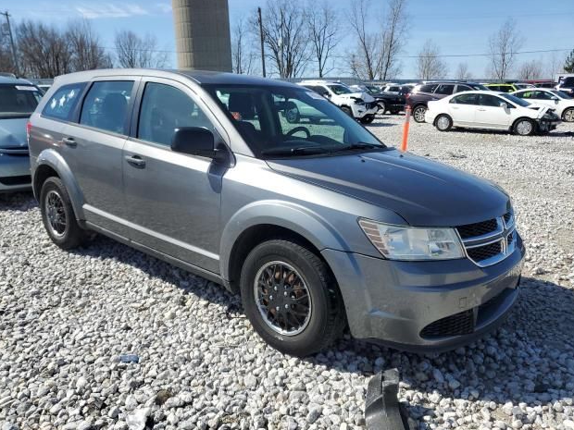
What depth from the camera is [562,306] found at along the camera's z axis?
12.8ft

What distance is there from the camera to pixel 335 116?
4205 mm

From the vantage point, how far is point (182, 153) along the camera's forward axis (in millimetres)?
3470

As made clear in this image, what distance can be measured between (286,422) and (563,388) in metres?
1.71

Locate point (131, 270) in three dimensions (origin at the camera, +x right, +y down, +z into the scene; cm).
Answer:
(-150, 54, 453)

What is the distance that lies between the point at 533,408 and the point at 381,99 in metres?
25.3

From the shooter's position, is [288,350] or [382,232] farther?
[288,350]

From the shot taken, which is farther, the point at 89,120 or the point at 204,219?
the point at 89,120

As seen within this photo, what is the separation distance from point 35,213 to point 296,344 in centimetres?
504

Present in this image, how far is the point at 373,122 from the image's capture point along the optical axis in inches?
857

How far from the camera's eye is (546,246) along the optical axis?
5.27m

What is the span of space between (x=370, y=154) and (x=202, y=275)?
5.17ft

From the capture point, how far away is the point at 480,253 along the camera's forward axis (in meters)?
2.75

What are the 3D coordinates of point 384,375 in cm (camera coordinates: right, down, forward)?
(55, 90, 262)

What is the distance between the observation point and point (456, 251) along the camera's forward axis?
2.62 meters

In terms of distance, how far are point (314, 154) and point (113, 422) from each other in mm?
2093

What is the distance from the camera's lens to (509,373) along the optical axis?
9.86 ft

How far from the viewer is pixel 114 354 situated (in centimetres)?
314

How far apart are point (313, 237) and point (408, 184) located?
0.73 m

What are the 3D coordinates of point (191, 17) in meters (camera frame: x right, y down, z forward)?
(-4.29, -8.87, 21.04)

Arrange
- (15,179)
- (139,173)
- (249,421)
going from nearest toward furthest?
(249,421)
(139,173)
(15,179)

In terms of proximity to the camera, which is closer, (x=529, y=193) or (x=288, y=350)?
(x=288, y=350)

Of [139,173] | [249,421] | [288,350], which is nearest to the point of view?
[249,421]
